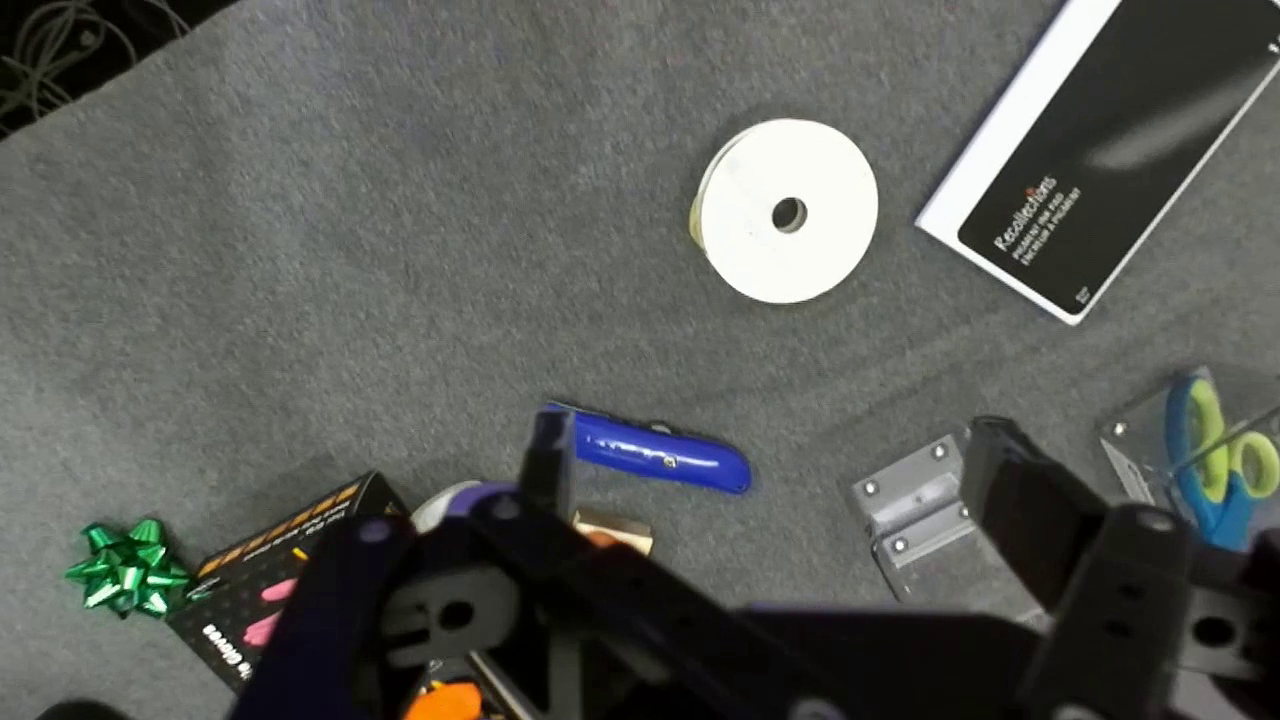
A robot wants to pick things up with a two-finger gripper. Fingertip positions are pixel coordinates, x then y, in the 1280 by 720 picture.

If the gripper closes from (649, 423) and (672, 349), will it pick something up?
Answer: No

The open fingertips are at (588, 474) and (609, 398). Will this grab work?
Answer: No

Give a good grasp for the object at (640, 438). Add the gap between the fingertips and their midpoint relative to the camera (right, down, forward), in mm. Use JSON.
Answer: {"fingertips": [[661, 487], [684, 417]], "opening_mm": 52, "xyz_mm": [22, 59, 482]}

